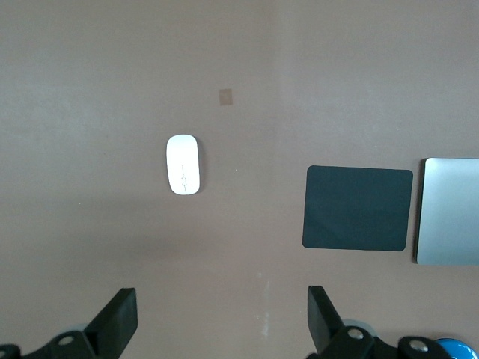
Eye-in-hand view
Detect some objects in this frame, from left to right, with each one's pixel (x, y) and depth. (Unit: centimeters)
- white computer mouse: [182, 152], 54.2 cm
- black mouse pad: [346, 208], 56.3 cm
- silver laptop: [449, 222], 56.4 cm

